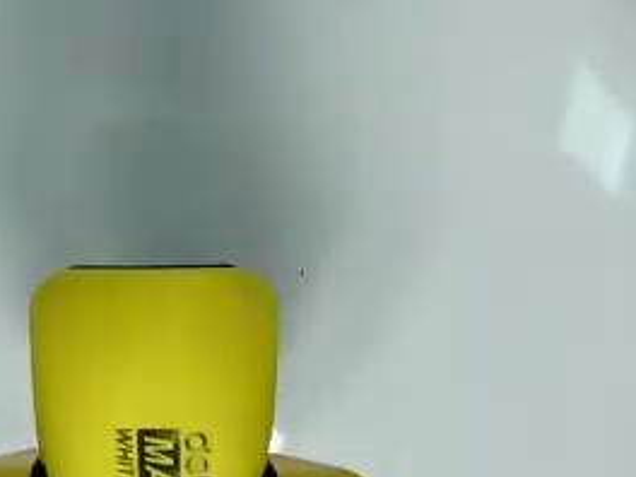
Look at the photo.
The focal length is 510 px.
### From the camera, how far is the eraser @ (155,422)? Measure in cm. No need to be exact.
8 cm.

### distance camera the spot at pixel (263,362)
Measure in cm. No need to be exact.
About 9 cm.

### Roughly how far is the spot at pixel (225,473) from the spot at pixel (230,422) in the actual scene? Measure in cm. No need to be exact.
Around 1 cm.

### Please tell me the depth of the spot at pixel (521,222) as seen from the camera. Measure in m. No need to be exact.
Looks like 0.19 m.

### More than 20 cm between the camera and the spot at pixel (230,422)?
no

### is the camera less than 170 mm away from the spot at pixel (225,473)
yes

